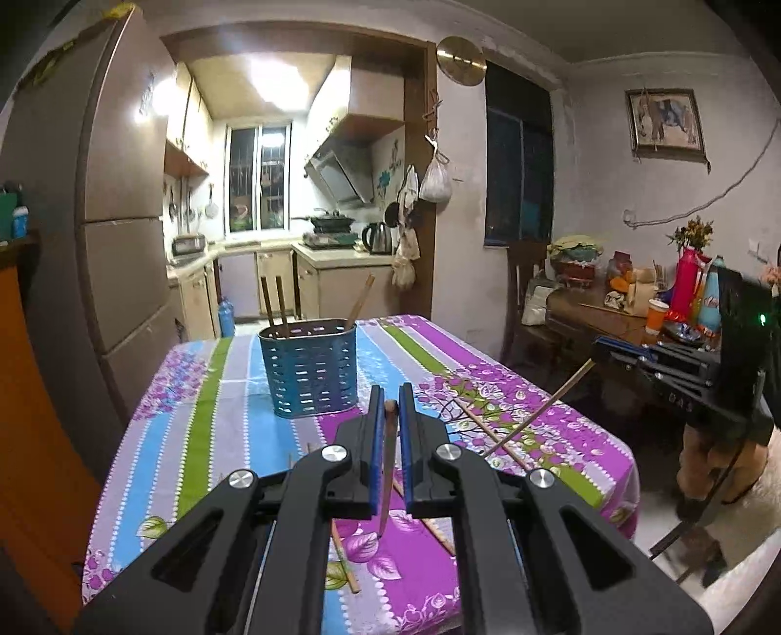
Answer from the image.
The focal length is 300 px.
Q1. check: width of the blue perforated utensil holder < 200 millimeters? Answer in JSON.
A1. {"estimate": true}

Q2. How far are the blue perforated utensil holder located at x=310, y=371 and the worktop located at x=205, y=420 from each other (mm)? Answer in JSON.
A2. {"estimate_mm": 214}

